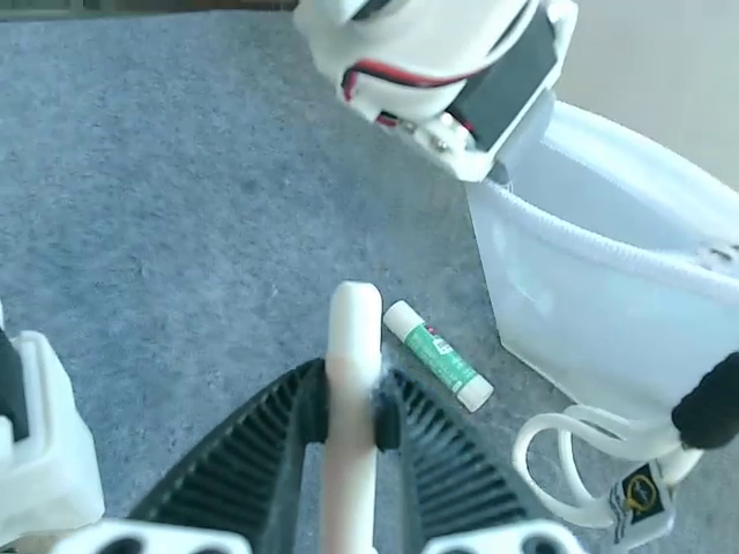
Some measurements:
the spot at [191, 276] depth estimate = 34.2 cm
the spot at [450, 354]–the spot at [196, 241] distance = 19.1 cm
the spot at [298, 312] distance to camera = 33.9 cm
